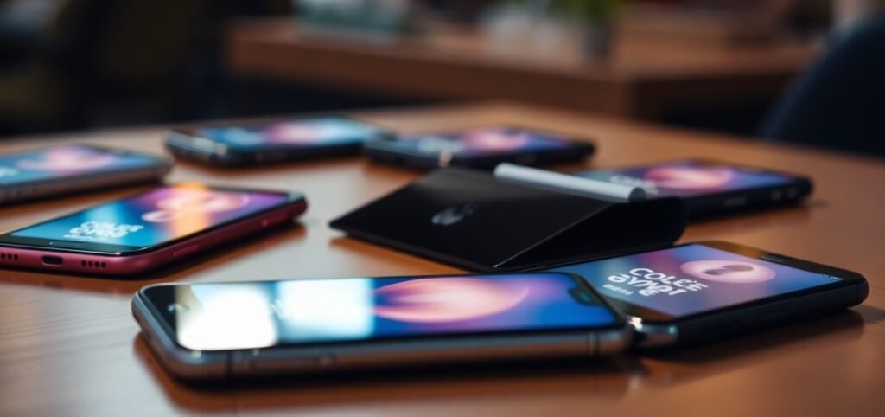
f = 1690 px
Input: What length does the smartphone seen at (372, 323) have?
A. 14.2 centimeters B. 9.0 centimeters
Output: A. 14.2 centimeters
